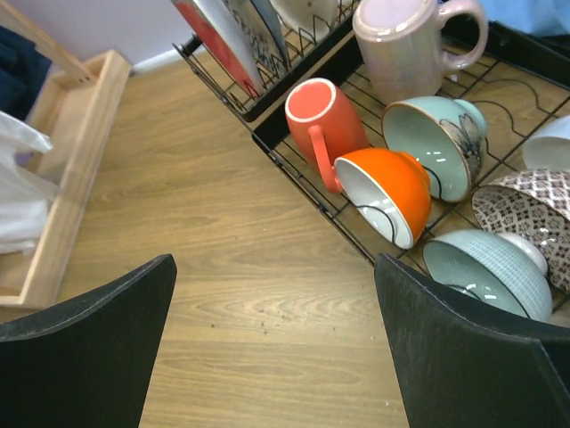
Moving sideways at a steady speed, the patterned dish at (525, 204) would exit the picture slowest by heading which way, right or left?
Left.
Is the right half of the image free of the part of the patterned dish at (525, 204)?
No.
